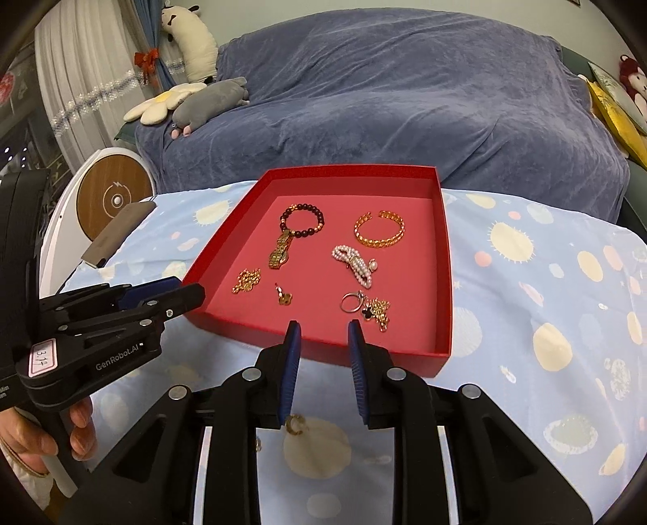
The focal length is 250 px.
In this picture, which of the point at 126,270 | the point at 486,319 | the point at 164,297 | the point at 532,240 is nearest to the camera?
the point at 164,297

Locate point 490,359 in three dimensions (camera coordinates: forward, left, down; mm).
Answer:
(162, -140, 81)

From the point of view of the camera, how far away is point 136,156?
2.891 ft

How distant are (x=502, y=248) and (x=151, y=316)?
1.079 feet

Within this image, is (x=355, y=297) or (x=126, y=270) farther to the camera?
(x=126, y=270)

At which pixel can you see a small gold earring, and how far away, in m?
[294,425], 0.158 m

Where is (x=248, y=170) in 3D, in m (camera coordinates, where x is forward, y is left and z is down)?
(0.875, 0.288, -0.350)

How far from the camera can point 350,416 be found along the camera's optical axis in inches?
6.25

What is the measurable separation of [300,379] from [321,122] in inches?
29.66

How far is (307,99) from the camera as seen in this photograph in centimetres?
90.3

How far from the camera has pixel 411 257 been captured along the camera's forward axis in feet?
0.813

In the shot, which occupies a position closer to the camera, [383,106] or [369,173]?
[369,173]

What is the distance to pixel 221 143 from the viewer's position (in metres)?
0.841

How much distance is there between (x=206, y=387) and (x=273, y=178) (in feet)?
0.959

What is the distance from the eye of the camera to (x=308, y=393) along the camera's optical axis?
0.577 ft

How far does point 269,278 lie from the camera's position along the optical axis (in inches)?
10.48

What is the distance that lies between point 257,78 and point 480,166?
122.3cm

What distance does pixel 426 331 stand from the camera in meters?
0.191
